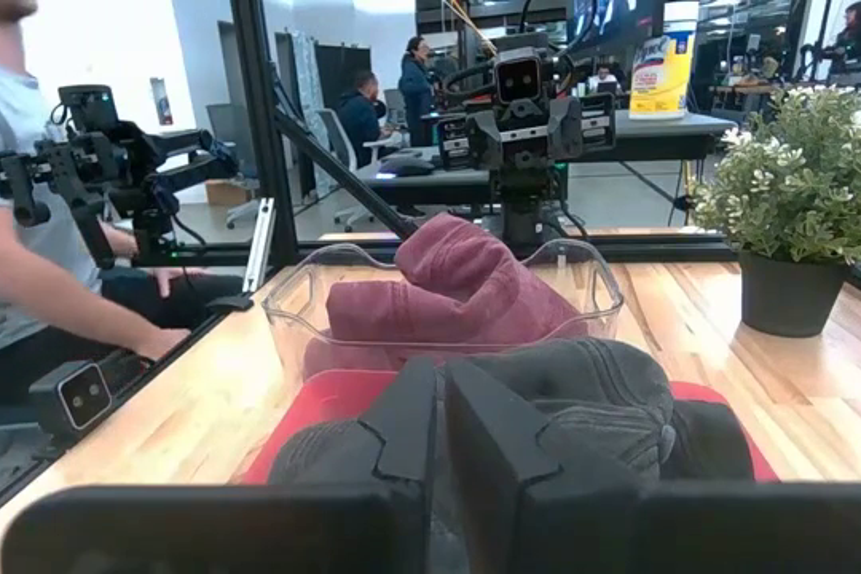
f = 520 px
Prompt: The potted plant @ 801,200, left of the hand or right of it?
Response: right

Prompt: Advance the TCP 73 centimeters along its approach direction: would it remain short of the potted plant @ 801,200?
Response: no

